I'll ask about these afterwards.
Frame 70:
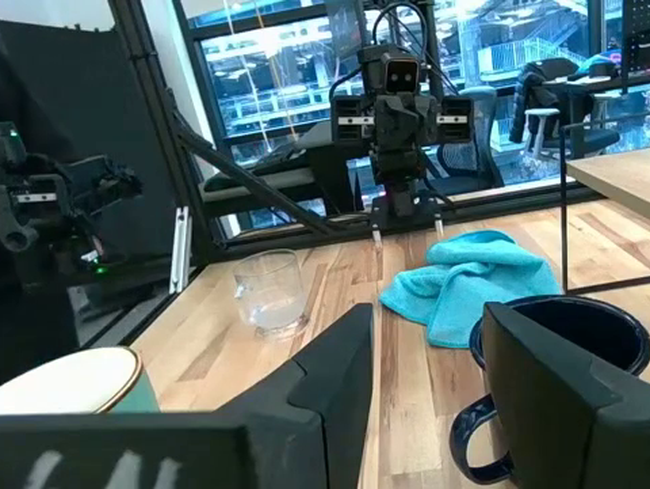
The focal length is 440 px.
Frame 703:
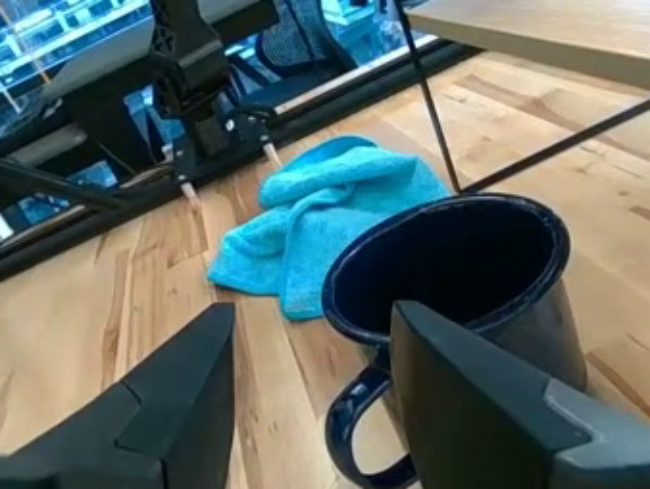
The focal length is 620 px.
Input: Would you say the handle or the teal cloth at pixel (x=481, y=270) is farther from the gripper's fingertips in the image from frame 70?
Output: teal cloth
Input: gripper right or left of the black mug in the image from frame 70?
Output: left
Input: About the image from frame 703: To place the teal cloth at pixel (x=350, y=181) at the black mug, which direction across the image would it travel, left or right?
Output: right
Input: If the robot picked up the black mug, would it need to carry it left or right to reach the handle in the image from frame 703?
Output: left
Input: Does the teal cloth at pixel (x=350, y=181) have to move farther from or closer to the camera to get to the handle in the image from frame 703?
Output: closer
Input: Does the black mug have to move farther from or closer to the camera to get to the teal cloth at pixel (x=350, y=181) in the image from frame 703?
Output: farther
